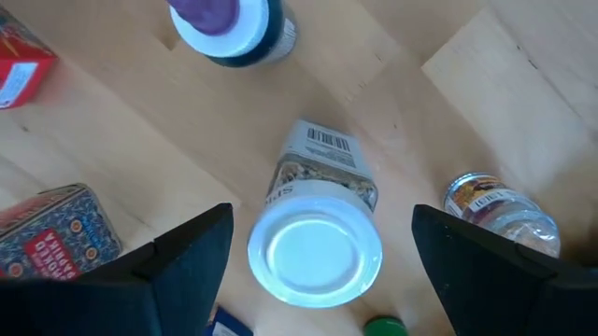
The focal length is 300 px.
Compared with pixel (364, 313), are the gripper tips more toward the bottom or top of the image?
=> Top
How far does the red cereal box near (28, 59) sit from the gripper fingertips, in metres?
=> Roughly 0.188 metres
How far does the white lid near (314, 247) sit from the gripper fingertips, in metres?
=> Roughly 0.015 metres
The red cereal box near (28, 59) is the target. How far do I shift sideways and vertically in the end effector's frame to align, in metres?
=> Left: 0.161 metres / up: 0.052 metres
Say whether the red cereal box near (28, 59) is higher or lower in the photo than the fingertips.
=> Higher
